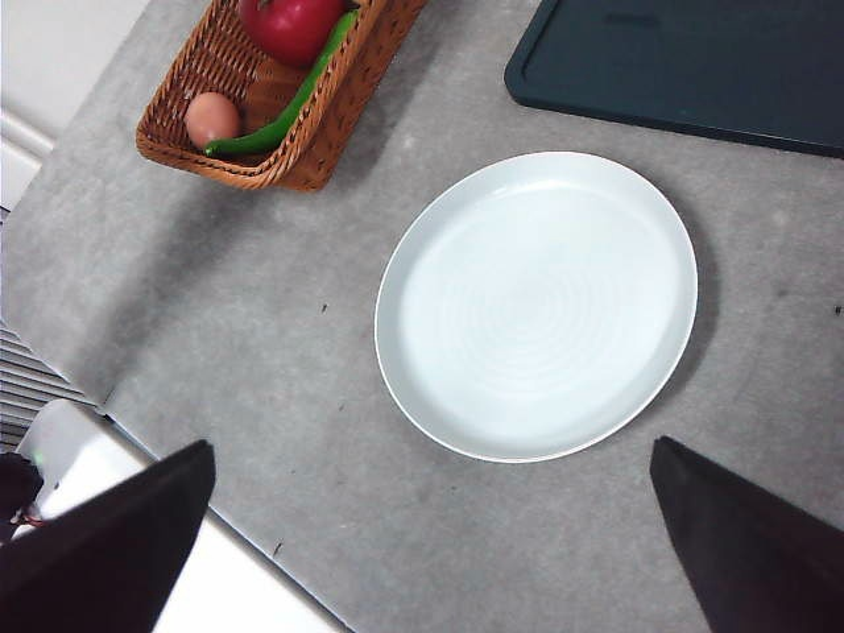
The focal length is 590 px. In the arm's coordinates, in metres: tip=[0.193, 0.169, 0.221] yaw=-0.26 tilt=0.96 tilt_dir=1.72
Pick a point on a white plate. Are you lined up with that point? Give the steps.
White plate: at (538, 302)
Spot straight below the gripper: (640, 552)
Gap right in the image ≈ -0.034 m
Gap up in the image ≈ 0.134 m
Image right, in the arm's axes = (cos(yaw), sin(yaw)) = (cos(-0.26), sin(-0.26)) = (0.966, -0.257)
Image up, in the arm's axes = (-sin(yaw), cos(yaw)) = (0.257, 0.966)
Move = gap right × image right + gap up × image up = -0.034 × (0.966, -0.257) + 0.134 × (0.257, 0.966) = (0.002, 0.138) m
Target = tip + move = (0.193, 0.169) + (0.002, 0.138) = (0.195, 0.307) m
Length of the move = √(0.002² + 0.138²) = 0.138 m
Lined up (within 0.02 m)? 0.138 ≥ 0.02, so no
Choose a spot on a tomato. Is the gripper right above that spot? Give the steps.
Tomato: at (289, 25)
Spot straight below the gripper: (640, 552)
Gap right in the image ≈ -0.192 m
Gap up in the image ≈ 0.386 m
Image right, in the arm's axes = (cos(yaw), sin(yaw)) = (cos(-0.26), sin(-0.26)) = (0.966, -0.257)
Image up, in the arm's axes = (-sin(yaw), cos(yaw)) = (0.257, 0.966)
Move = gap right × image right + gap up × image up = -0.192 × (0.966, -0.257) + 0.386 × (0.257, 0.966) = (-0.086, 0.422) m
Target = tip + move = (0.193, 0.169) + (-0.086, 0.422) = (0.107, 0.591) m
Length of the move = √((-0.086)² + 0.422²) = 0.431 m
Lined up (within 0.02 m)? 0.431 ≥ 0.02, so no
